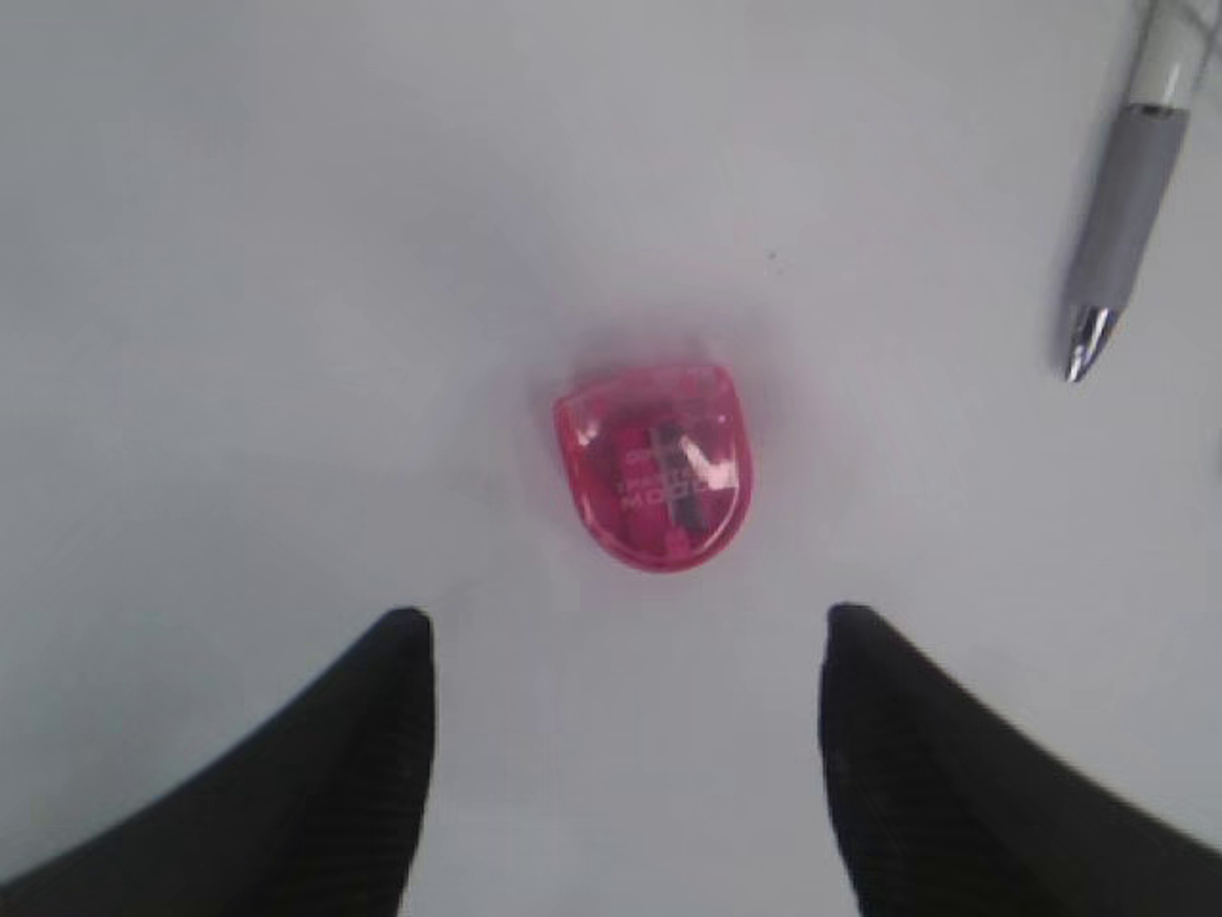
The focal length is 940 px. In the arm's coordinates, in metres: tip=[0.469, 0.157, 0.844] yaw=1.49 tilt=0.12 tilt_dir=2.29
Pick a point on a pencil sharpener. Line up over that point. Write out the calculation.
Pencil sharpener: pixel (655, 449)
Where the gripper would land: (597, 496)
Gap right in the picture ~ 0.011 m
Gap up in the picture ~ 0.009 m
Picture right, in the arm's axes = (cos(yaw), sin(yaw)) = (cos(1.49), sin(1.49)) = (0.081, 0.997)
Picture up, in the arm's axes = (-sin(yaw), cos(yaw)) = (-0.997, 0.081)
Move = gap right * picture right + gap up * picture up = 0.011 * (0.081, 0.997) + 0.009 * (-0.997, 0.081) = (-0.008, 0.012) m
New position = tip + move = (0.469, 0.157) + (-0.008, 0.012) = (0.461, 0.169) m
Distance to move = sqrt((-0.008)**2 + 0.012**2) = 0.014 m
Lined up before the move (within 0.02 m)? 0.014 < 0.02, so yes
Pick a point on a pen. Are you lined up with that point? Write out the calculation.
Pen: pixel (1152, 123)
Where the gripper would land: (597, 496)
Gap right in the picture ~ 0.107 m
Gap up in the picture ~ 0.071 m
Picture right, in the arm's axes = (cos(yaw), sin(yaw)) = (cos(1.49), sin(1.49)) = (0.081, 0.997)
Picture up, in the arm's axes = (-sin(yaw), cos(yaw)) = (-0.997, 0.081)
Move = gap right * picture right + gap up * picture up = 0.107 * (0.081, 0.997) + 0.071 * (-0.997, 0.081) = (-0.062, 0.112) m
New position = tip + move = (0.469, 0.157) + (-0.062, 0.112) = (0.407, 0.269) m
Distance to move = sqrt((-0.062)**2 + 0.112**2) = 0.128 m
Lined up (within 0.02 m)? 0.128 >= 0.02, so no
